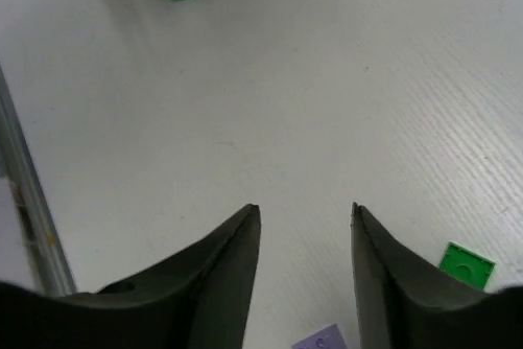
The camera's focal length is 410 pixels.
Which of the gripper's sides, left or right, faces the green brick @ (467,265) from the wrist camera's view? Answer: right
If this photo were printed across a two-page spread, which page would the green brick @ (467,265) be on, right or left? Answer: right
